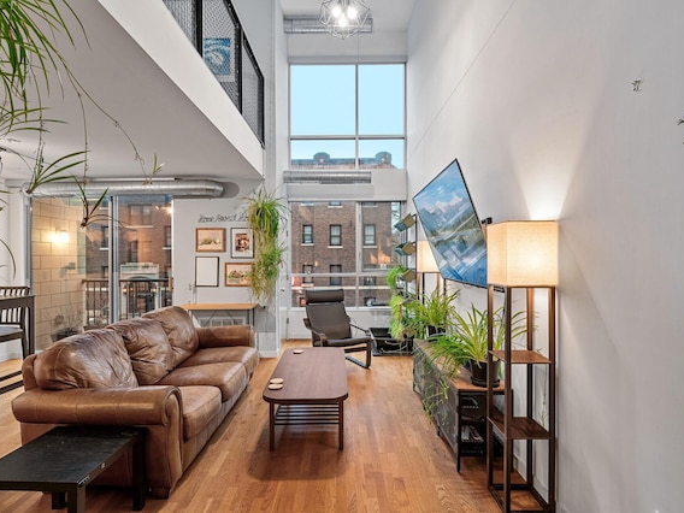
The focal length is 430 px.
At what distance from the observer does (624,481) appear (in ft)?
6.12

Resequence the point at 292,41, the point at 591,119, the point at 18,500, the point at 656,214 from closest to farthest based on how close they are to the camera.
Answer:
1. the point at 656,214
2. the point at 591,119
3. the point at 18,500
4. the point at 292,41

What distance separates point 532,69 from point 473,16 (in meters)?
1.39

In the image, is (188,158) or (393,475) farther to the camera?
(188,158)

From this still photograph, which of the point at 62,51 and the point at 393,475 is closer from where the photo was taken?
the point at 62,51

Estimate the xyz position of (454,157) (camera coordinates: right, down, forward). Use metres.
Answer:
(1.14, -1.01, 4.40)

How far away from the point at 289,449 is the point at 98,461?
1.47 metres

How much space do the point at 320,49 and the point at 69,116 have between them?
516 centimetres

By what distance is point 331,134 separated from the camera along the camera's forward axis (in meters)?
7.76

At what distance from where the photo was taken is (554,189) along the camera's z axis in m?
2.41

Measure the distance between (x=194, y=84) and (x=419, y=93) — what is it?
3980 millimetres

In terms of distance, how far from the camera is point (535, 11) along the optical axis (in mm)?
2601

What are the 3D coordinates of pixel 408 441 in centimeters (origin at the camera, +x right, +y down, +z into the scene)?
(52, 144, 338)

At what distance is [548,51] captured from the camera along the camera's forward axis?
8.04ft

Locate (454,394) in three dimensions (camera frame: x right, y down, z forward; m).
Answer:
(0.78, 0.95, 3.00)

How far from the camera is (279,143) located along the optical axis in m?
6.68

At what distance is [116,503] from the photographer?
2.51 meters

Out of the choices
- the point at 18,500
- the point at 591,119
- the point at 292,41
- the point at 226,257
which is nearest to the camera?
the point at 591,119

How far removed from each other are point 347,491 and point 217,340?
245cm

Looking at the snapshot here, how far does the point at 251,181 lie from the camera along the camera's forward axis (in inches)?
245

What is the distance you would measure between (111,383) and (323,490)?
155 centimetres

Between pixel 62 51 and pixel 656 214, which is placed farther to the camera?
pixel 62 51

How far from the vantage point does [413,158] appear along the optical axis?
22.3 feet
